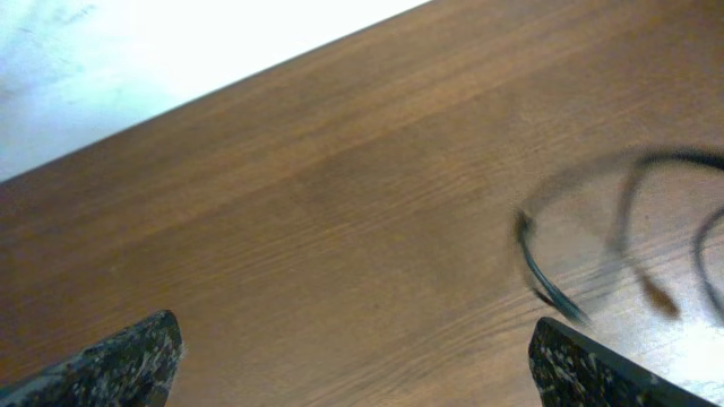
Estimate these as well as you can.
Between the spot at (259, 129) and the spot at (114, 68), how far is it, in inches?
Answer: 6.4 inches
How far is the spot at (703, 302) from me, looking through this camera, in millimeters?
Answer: 394 millimeters
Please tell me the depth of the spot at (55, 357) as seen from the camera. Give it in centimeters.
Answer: 43.2 centimeters
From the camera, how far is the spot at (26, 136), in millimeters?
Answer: 423 millimeters
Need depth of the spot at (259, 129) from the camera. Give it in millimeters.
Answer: 469 millimeters
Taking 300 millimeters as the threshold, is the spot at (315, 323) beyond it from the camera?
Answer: yep
